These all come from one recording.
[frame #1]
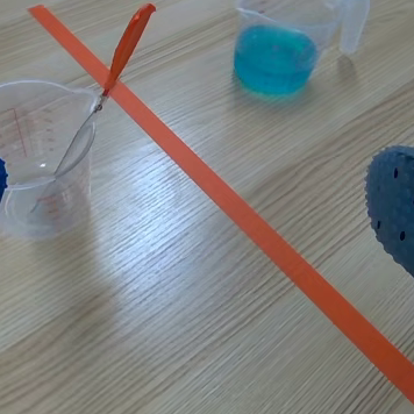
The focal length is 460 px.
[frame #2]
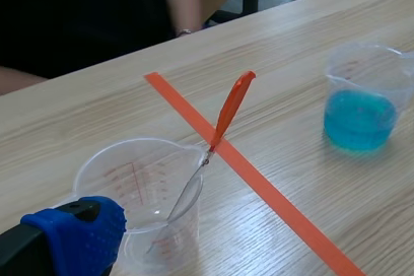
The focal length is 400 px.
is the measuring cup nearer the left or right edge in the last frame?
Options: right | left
right
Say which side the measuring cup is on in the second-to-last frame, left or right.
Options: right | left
right
